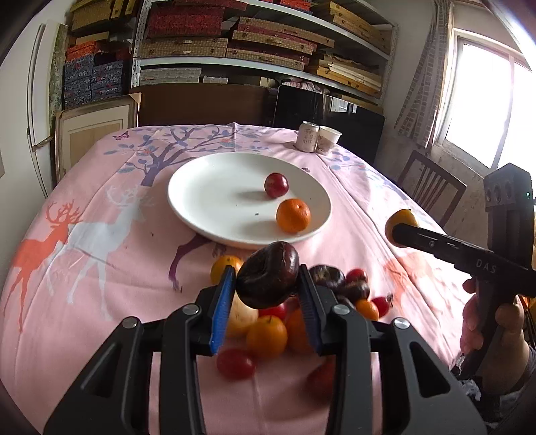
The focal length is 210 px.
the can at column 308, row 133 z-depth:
580 mm
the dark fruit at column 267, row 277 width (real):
40 mm
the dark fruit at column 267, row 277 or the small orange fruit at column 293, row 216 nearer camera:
the dark fruit
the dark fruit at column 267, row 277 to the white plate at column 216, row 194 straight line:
249 mm
